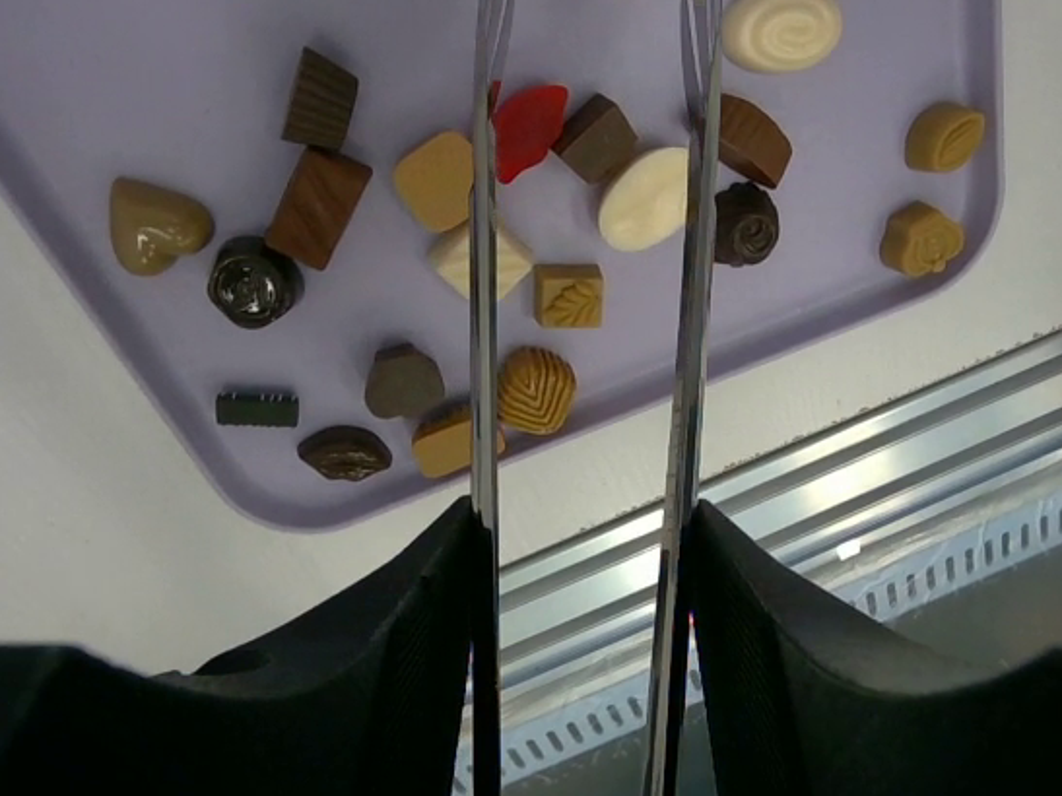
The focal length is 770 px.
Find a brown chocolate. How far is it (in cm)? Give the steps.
Position in the image: (746, 218)
Edge pixels: (747, 183), (747, 265)
Apparent size = 265 - 183 = 82 px
Physical size: about 2.8 cm
Distance = focal length * physical size / apparent size = 770 * 2.8 / 82 = 26.3 cm
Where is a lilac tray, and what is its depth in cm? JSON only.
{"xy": [146, 68], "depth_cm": 21.3}
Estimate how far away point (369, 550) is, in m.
0.31
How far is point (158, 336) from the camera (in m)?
0.25
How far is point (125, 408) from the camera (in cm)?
26.0
